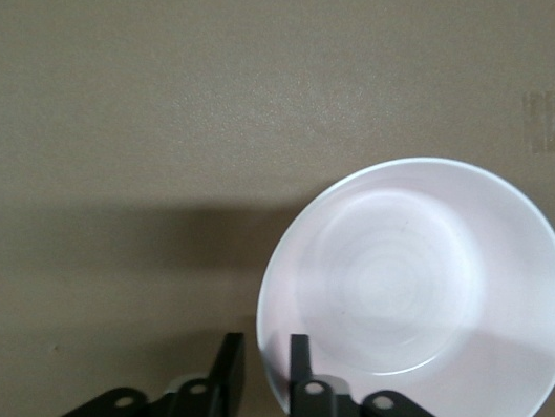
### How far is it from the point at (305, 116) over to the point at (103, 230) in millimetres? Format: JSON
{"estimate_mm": 105}

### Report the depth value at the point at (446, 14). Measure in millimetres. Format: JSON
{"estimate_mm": 180}

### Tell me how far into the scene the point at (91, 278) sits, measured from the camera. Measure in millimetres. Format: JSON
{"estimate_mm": 188}

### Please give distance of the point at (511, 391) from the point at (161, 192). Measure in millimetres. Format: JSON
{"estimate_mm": 173}

